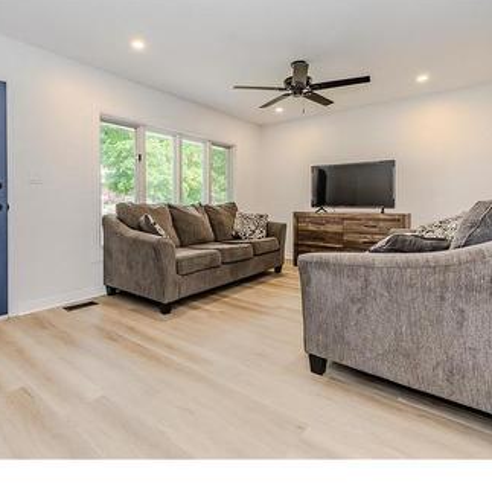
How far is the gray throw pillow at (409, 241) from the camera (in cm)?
159.8
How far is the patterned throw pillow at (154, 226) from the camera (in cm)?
316.6
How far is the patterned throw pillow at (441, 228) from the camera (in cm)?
223.5
